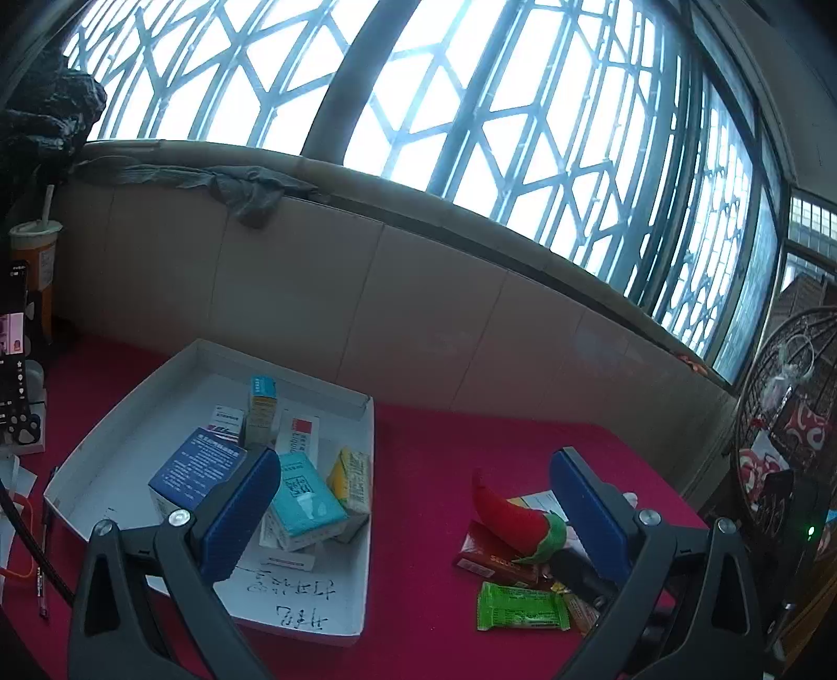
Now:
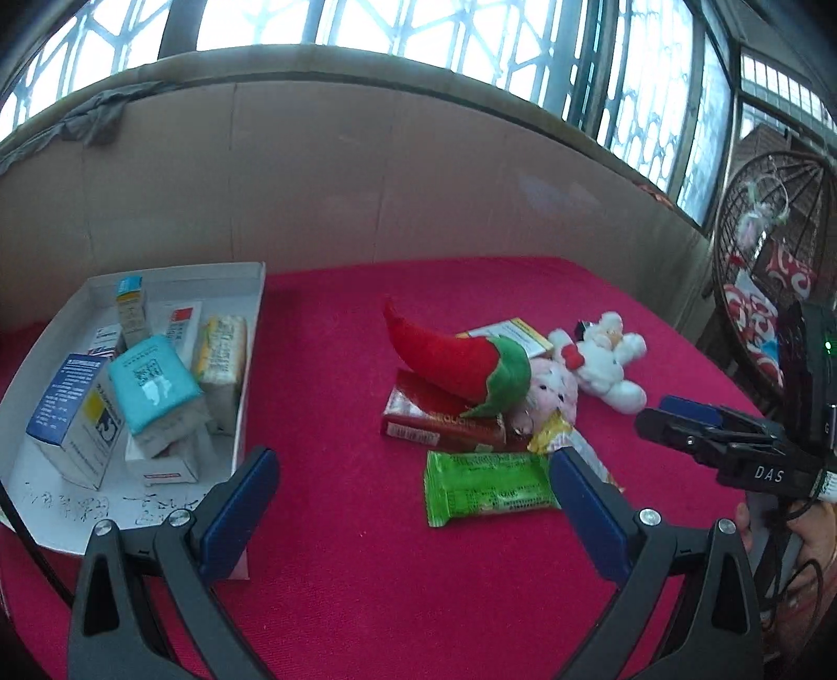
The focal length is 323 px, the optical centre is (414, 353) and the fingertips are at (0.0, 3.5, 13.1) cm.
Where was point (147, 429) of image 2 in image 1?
[303, 535]
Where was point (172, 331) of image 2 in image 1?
[295, 440]
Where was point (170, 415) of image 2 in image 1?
[322, 528]
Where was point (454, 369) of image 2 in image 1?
[516, 531]
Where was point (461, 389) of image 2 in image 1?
[517, 545]
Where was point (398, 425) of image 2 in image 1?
[468, 560]
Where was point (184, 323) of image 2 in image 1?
[306, 436]
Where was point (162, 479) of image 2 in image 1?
[284, 563]
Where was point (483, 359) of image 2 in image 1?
[538, 528]
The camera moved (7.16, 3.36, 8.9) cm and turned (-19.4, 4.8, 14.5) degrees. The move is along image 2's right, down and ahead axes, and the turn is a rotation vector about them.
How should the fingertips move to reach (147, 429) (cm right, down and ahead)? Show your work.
Match in image 1: (303, 535)
Lens distortion: too large to triangulate
Estimated depth ~ 12.2 cm
Right of the camera ~ -14.0 cm
Down from the camera ~ 4.0 cm
Offset = (right, down, depth) - fingertips = (-14.0, 4.0, 12.2) - (0.0, 3.5, 13.1) = (-14.0, 0.5, -0.9) cm
Would closing now pinch that exact spot? no
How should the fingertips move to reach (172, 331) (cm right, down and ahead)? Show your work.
Match in image 1: (295, 440)
Lens distortion: too large to triangulate
Estimated depth ~ 21.3 cm
Right of the camera ~ -20.2 cm
Down from the camera ~ -1.9 cm
Offset = (right, down, depth) - fingertips = (-20.2, -1.9, 21.3) - (0.0, 3.5, 13.1) = (-20.2, -5.4, 8.2) cm
Would closing now pinch that exact spot? no
